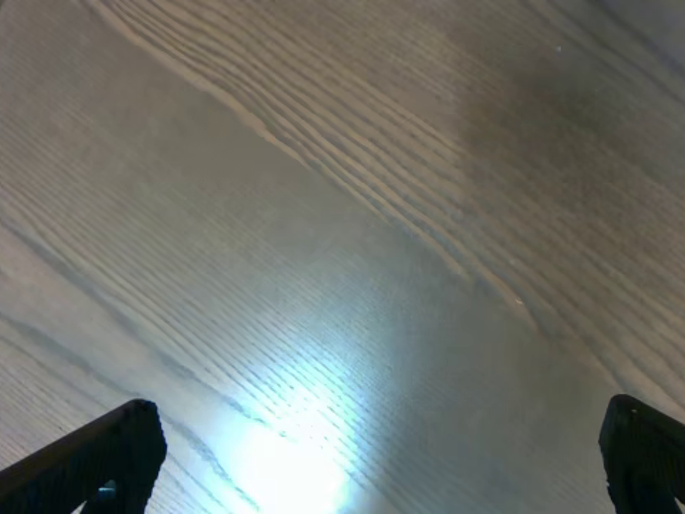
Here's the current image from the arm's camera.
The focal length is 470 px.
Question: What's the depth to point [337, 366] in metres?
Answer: 0.368 meters

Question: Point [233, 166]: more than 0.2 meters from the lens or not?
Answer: yes

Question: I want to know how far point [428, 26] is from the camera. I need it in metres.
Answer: 0.357 meters

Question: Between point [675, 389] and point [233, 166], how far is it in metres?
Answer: 0.382 meters

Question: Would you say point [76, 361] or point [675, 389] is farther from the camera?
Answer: point [76, 361]

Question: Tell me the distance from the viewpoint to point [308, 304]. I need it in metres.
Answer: 0.372 meters

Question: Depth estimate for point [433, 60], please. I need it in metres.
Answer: 0.356 meters

